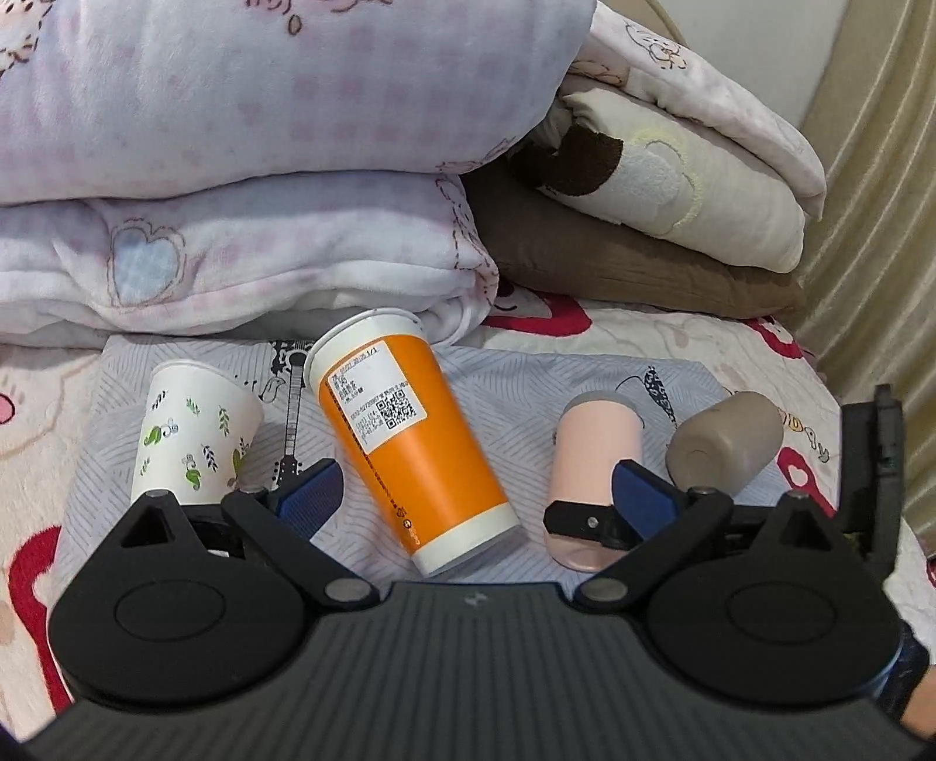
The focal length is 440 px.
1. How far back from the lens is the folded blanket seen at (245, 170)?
23.0cm.
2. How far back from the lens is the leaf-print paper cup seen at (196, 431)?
18.4cm.
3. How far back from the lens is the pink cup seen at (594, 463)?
24.9cm.
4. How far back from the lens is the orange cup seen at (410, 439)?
21.0cm.
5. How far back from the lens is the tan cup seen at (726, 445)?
27.9cm.
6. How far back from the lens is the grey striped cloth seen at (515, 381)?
35.5cm.
